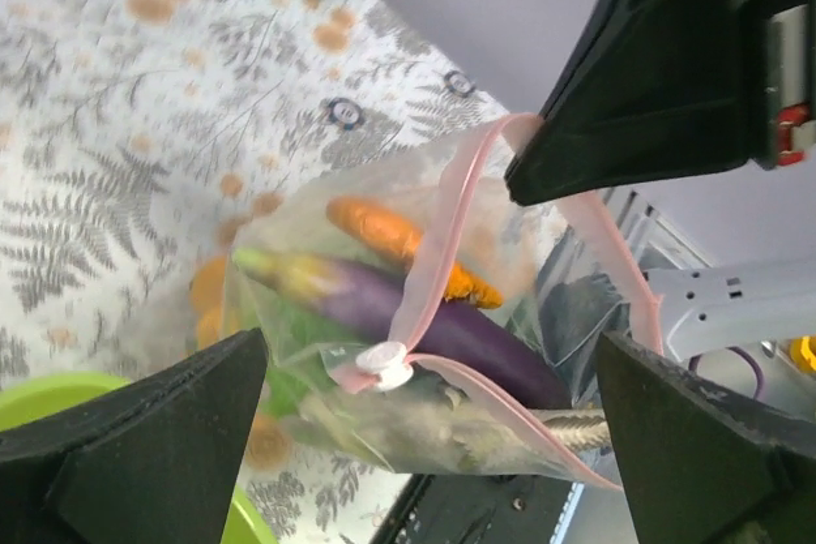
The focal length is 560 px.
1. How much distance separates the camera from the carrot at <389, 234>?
227 millimeters.
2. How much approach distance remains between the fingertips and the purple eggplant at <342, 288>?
59 millimeters.
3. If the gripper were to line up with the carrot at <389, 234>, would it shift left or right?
Left.
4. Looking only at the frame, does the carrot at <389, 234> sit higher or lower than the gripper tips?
Higher.
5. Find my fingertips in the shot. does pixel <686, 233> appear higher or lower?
Higher.
